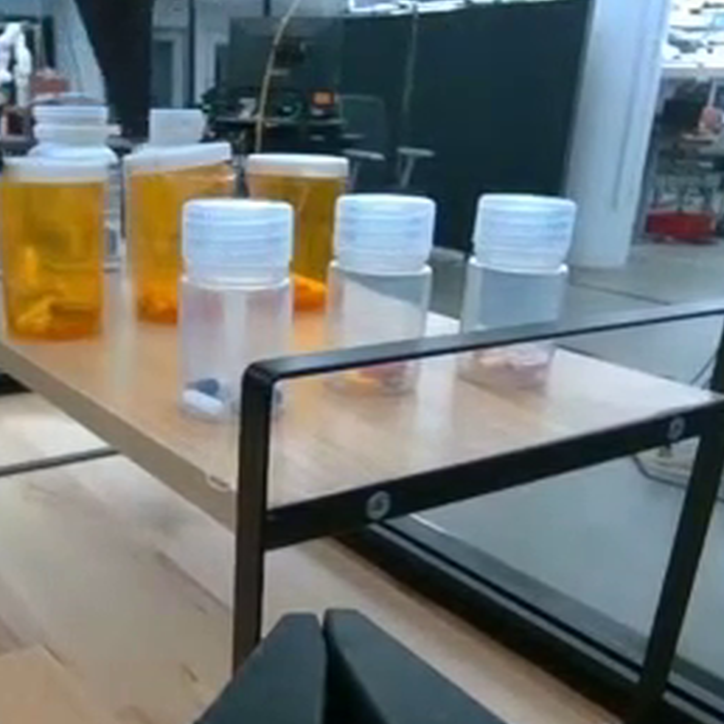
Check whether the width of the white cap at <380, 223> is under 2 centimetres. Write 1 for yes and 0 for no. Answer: 0
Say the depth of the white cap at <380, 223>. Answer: Maybe 11.5 inches.
